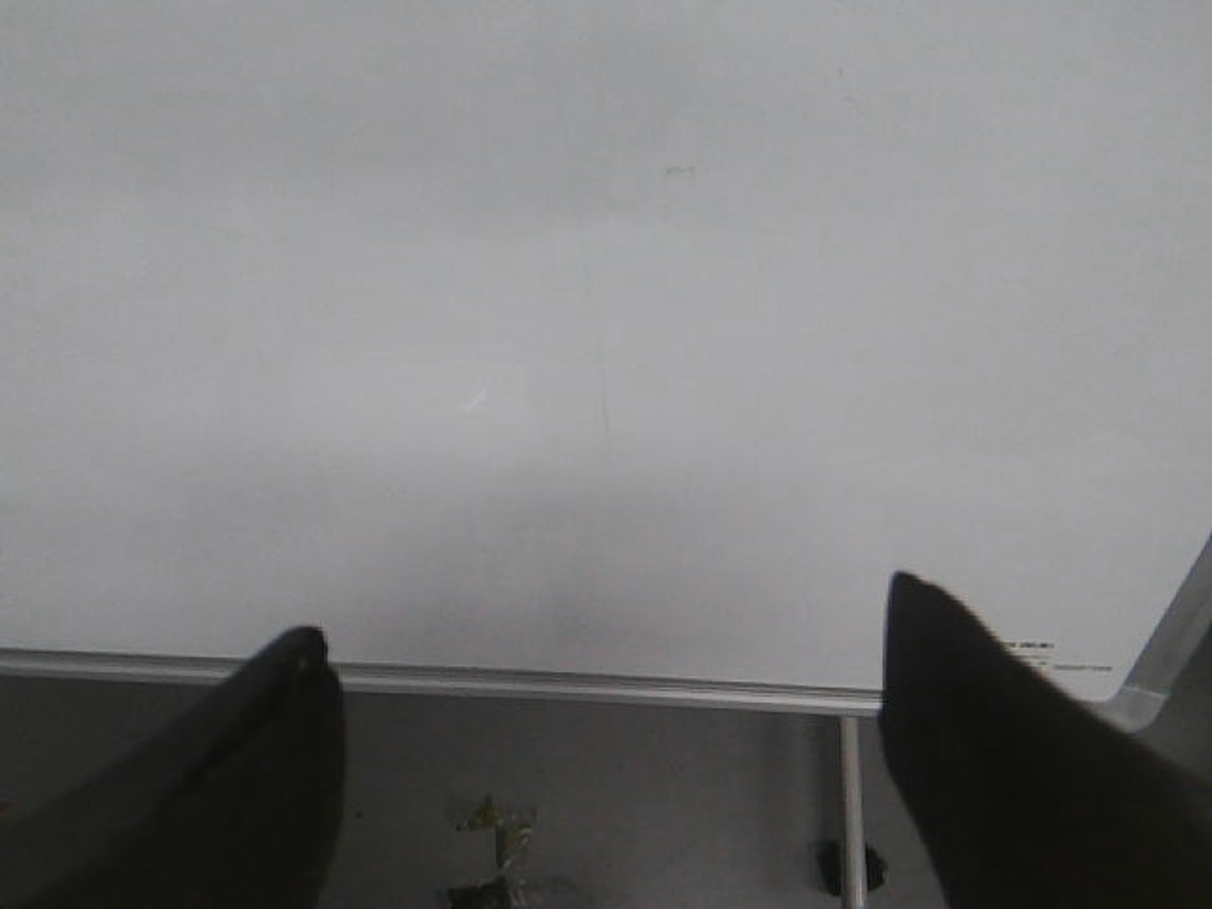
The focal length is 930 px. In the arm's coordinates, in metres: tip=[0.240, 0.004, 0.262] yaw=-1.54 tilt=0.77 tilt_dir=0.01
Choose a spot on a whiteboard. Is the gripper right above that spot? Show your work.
Whiteboard: pixel (519, 345)
Where the gripper would land: (610, 829)
Error right in the image ≈ -0.031 m
Error up in the image ≈ 0.142 m
Image right, in the arm's axes = (cos(yaw), sin(yaw)) = (cos(-1.54), sin(-1.54)) = (0.031, -1.000)
Image up, in the arm's axes = (-sin(yaw), cos(yaw)) = (1.000, 0.031)
Move = error right × image right + error up × image up = -0.031 × (0.031, -1.000) + 0.142 × (1.000, 0.031) = (0.141, 0.035) m
New position = tip + move = (0.240, 0.004) + (0.141, 0.035) = (0.381, 0.039) m
Distance to move = √(0.141² + 0.035²) = 0.145 m
Lined up (within 0.02 m)? 0.145 ≥ 0.02, so no
